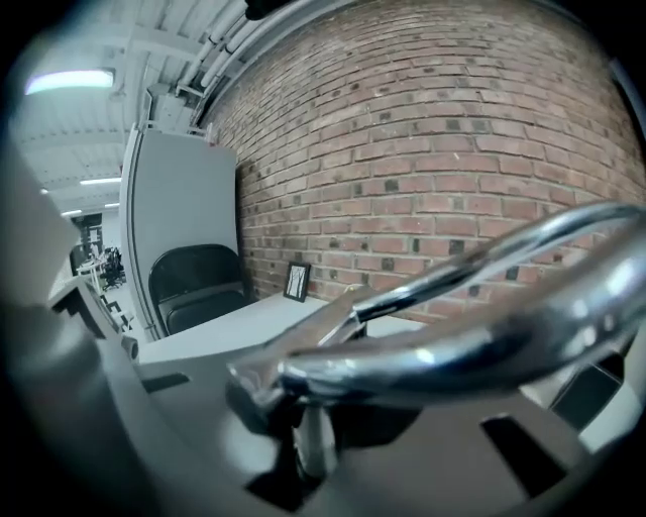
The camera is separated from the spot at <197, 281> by 546 mm.
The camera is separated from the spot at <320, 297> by 606 mm.
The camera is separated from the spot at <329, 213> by 524 mm.
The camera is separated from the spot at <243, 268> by 901 mm.
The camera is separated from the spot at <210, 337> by 341 mm.
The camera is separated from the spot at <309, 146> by 519 mm.
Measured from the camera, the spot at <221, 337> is 351 mm away.
